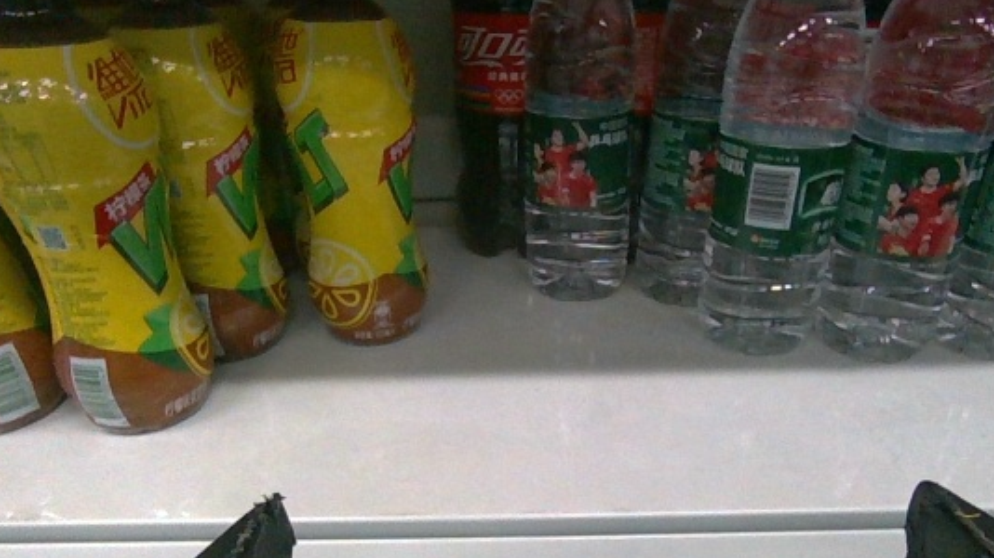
[request] Which side of the fingers is the green wrap label at (x=777, y=201) on, and how far over, in metres? Roughly is fine.
[reply] 0.11 meters right
[request] What is the distance that the fingertips are from the carried bottle at (x=797, y=56), in metres? Roughly is fine.
[reply] 0.31 meters
[request] What's the approach-axis offset to the green wrap label at (x=777, y=201) from the fingertips, in metres? Roughly is fine.
[reply] 0.28 meters
